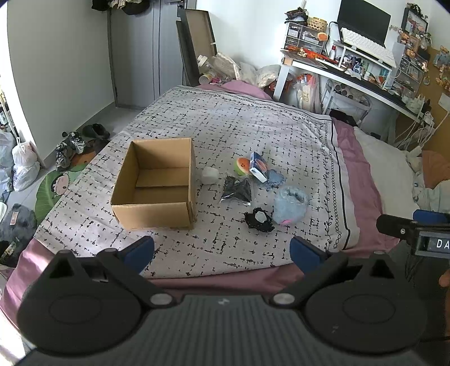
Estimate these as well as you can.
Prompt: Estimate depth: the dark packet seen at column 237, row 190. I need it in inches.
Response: Estimated at 18.2 inches.

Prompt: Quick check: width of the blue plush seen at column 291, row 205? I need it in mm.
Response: Around 72 millimeters, I'd say.

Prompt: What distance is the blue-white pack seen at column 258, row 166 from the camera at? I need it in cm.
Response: The camera is 49.6 centimeters from the blue-white pack seen at column 258, row 166.

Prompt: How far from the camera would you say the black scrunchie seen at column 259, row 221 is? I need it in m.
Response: Roughly 0.420 meters.

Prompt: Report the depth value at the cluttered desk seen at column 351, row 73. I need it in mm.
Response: Looks like 801 millimeters.

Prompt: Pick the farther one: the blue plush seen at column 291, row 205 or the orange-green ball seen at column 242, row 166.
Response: Farther: the orange-green ball

